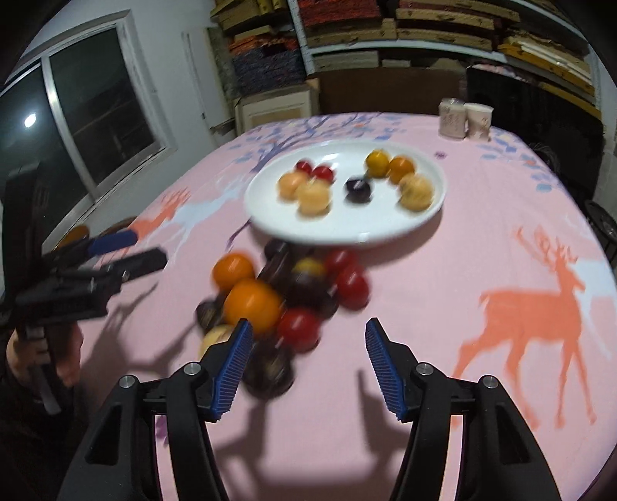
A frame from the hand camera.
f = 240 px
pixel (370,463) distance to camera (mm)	107
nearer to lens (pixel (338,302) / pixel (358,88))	pixel (338,302)
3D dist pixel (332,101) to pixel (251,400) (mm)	1481
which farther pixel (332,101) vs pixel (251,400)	pixel (332,101)
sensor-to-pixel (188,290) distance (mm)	245
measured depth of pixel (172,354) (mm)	190
